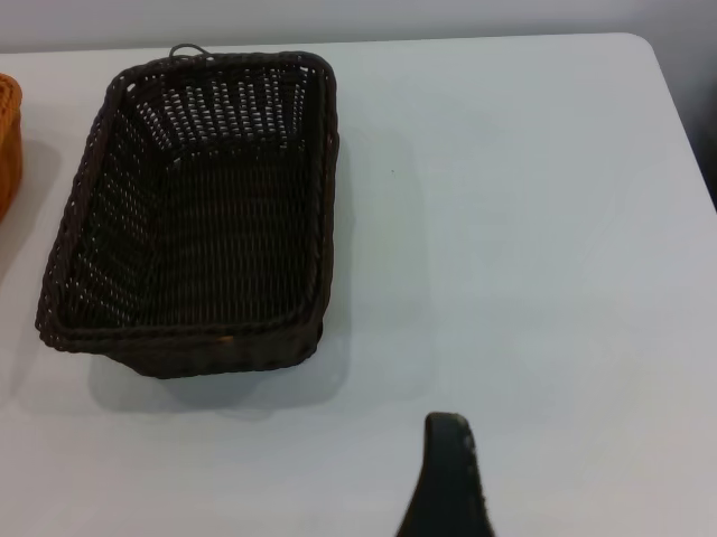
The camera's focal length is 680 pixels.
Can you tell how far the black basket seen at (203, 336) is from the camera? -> 42.1 cm.
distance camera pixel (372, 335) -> 52.4 cm.
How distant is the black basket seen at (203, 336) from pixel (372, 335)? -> 14.9 cm.
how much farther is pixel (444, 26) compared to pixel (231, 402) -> 23.3 cm.
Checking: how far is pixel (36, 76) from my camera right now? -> 69.5 cm.
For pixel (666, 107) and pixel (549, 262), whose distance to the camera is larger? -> Pixel (666, 107).
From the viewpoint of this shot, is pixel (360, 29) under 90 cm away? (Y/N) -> Y.
